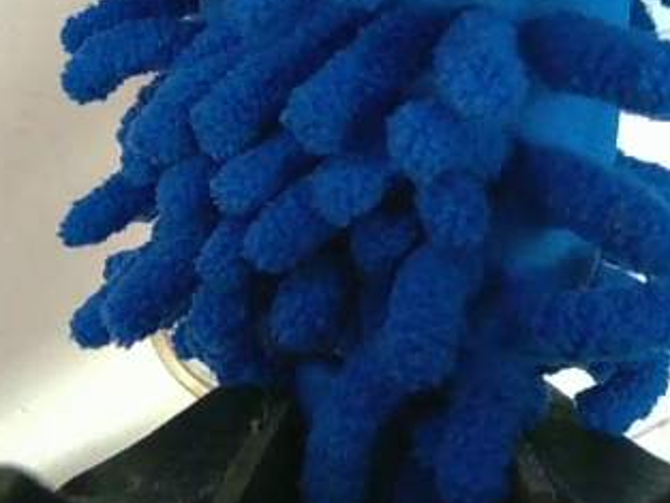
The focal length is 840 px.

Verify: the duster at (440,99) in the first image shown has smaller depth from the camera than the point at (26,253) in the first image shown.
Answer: yes
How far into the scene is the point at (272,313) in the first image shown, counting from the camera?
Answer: about 9.8 cm
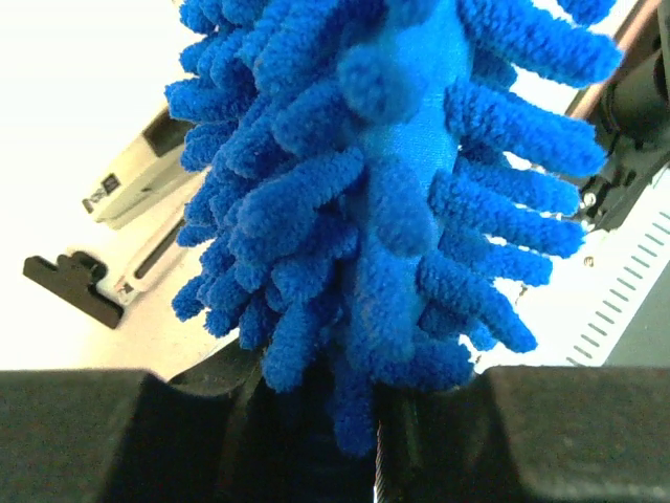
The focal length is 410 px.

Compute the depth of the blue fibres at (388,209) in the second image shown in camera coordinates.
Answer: about 6.6 cm
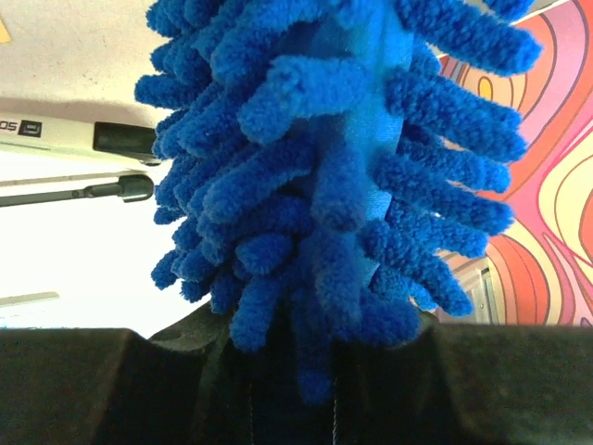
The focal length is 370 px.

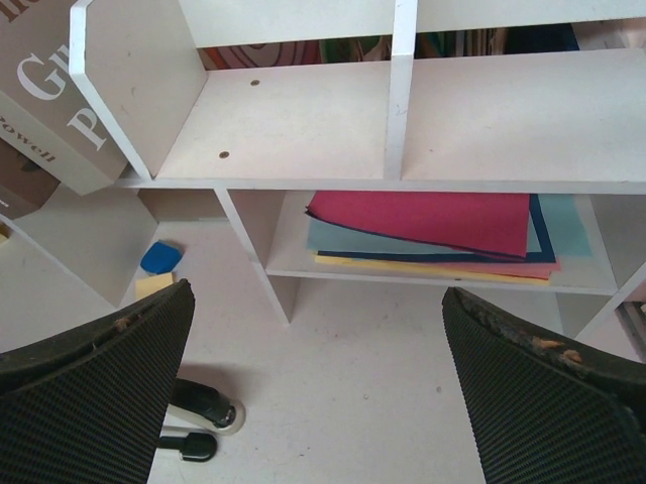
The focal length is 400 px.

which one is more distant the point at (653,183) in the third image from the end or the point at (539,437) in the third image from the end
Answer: the point at (653,183) in the third image from the end
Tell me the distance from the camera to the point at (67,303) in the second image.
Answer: about 36.3 cm
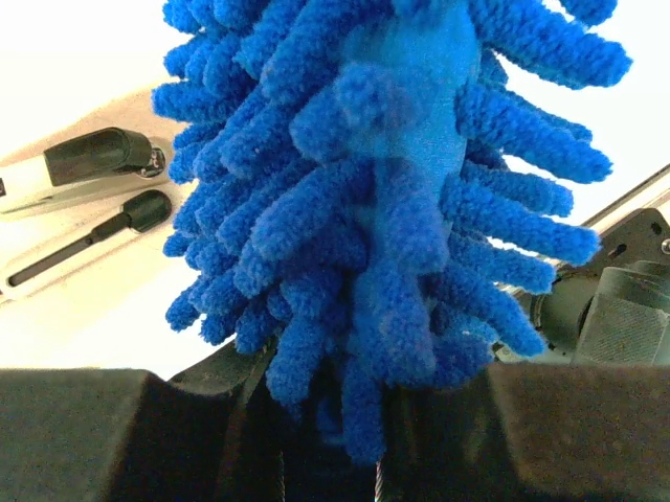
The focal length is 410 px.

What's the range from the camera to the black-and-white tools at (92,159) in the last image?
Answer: about 27.1 cm
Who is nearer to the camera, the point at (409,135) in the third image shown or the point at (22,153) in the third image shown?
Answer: the point at (409,135) in the third image shown
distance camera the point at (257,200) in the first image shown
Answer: about 9.4 cm
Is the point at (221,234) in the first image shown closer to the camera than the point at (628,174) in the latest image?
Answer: yes
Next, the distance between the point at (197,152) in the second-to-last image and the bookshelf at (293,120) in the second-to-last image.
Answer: about 8.0 cm
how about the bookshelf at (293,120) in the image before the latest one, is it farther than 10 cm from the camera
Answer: yes
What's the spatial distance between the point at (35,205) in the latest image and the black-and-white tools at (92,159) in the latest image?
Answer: about 8.9 cm
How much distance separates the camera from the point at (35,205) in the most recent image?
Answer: about 31.6 cm
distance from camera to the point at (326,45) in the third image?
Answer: about 6.7 cm
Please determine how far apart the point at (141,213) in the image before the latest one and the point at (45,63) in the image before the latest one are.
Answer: about 35.1 cm
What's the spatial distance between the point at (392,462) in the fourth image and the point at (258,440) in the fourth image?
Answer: about 13.8 cm
